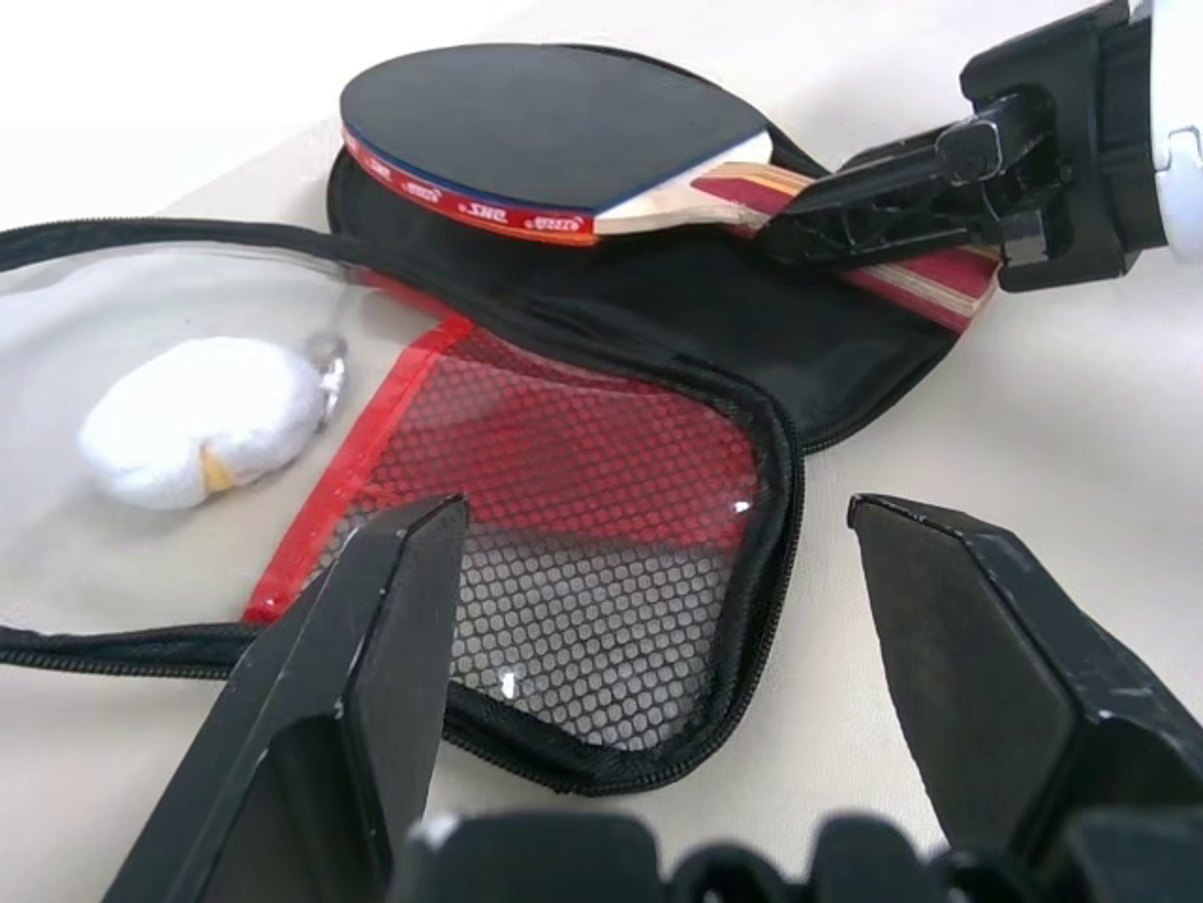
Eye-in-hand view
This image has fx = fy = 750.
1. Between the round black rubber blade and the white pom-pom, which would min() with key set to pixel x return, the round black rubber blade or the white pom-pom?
the white pom-pom
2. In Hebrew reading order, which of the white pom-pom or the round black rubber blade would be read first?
the round black rubber blade
